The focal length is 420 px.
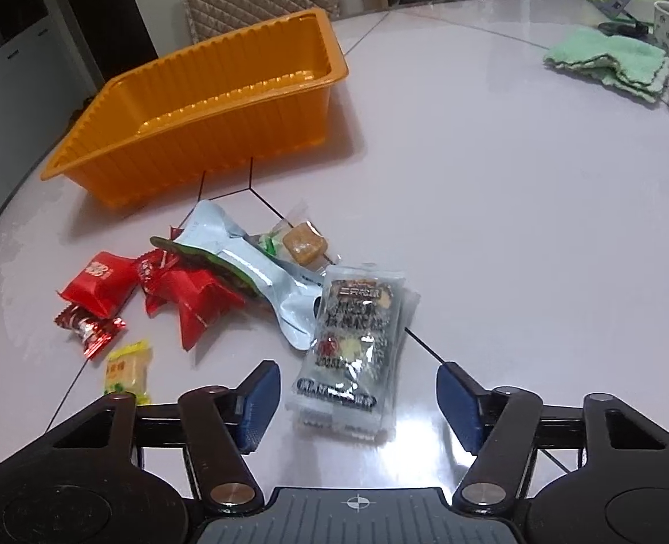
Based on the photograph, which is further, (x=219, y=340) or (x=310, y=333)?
(x=219, y=340)

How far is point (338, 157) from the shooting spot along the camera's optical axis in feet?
1.08

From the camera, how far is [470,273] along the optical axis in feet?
0.77

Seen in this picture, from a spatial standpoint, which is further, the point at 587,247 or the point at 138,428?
the point at 587,247

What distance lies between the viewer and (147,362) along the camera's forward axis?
0.24m

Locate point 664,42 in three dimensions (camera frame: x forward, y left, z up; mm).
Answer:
(324, -370, 263)

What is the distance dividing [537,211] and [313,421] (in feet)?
0.62

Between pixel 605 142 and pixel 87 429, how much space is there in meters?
0.36

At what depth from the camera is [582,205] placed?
0.25 m

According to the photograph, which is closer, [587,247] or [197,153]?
[587,247]

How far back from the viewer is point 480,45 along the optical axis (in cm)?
42.8

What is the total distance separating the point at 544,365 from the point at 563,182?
14.3 centimetres

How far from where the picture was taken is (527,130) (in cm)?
30.7

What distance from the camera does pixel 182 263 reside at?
24.7 cm

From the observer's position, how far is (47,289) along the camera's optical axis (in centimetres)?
31.5

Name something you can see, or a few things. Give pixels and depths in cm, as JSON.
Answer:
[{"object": "brown caramel", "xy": [305, 244], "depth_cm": 24.9}, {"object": "empty orange tray", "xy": [221, 141], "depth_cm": 32.6}, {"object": "yellow candy", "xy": [130, 370], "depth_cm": 22.7}, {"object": "green cloth", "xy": [611, 58], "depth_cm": 30.6}, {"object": "silver-green pouch", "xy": [244, 261], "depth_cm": 22.9}, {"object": "dark snack packet", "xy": [353, 330], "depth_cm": 19.8}]

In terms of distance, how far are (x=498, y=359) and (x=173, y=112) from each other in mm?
450

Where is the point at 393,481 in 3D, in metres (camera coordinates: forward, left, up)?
(0.173, -0.025, -0.093)
